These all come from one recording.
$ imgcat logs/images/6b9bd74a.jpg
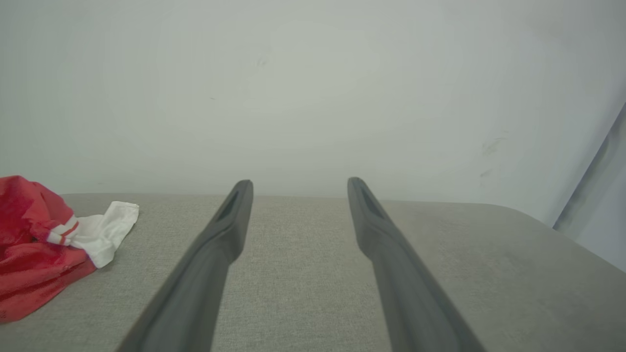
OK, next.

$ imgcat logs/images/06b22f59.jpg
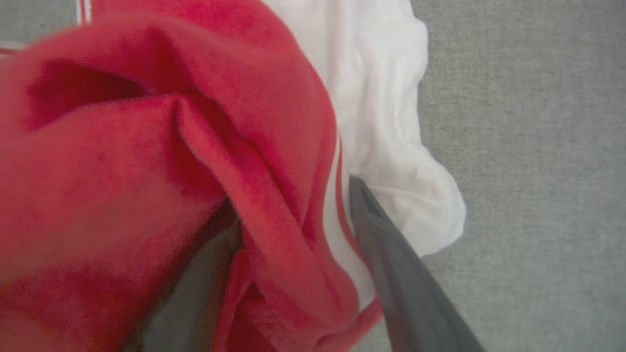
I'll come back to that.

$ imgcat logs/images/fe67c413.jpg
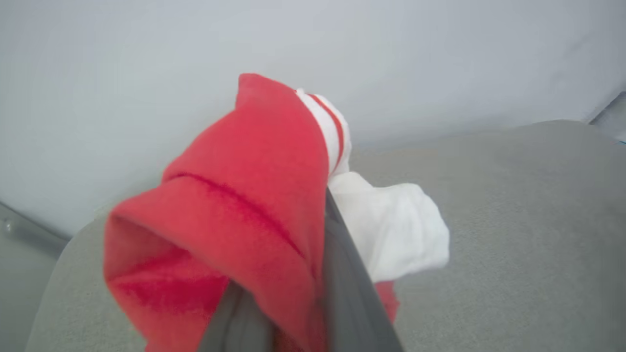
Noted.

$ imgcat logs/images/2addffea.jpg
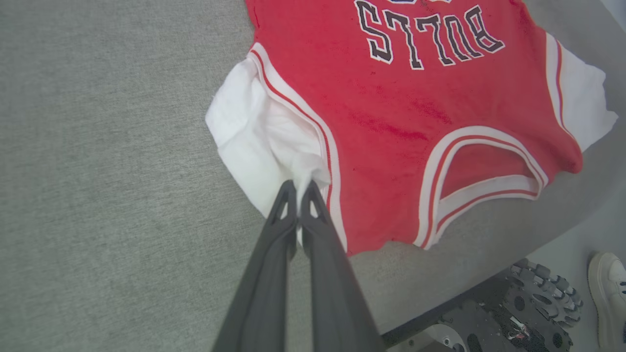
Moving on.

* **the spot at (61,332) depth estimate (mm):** 127
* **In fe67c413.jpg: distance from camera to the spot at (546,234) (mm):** 331
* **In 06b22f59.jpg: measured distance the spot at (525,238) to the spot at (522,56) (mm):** 79
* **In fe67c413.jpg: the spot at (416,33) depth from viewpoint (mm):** 417
